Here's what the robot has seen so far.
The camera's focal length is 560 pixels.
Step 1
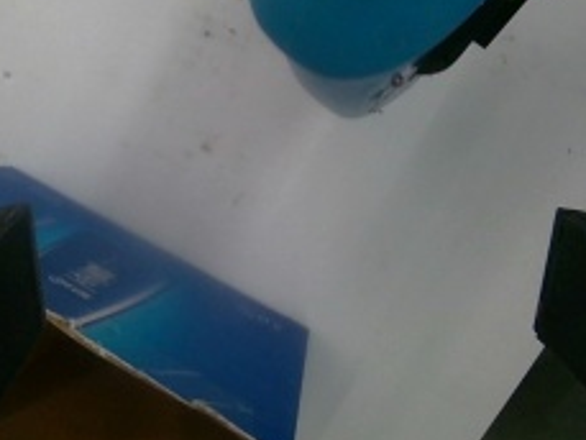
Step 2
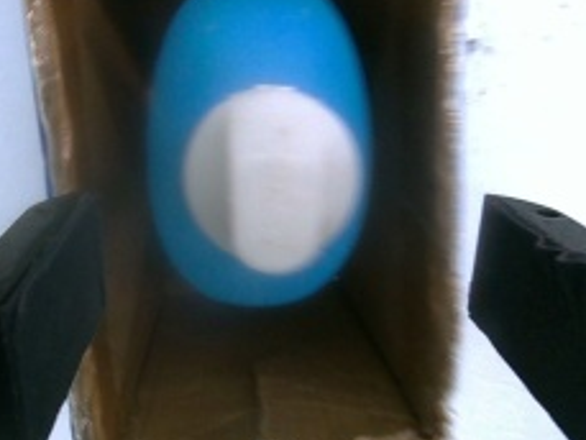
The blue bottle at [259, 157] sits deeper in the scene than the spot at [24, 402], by 2.1 in.
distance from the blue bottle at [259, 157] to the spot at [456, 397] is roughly 10.3 in
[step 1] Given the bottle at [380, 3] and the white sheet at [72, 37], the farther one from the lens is the white sheet.
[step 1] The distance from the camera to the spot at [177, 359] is 10.0 in.
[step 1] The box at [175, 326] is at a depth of 11.1 in.
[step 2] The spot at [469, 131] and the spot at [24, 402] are 11.0 in apart.
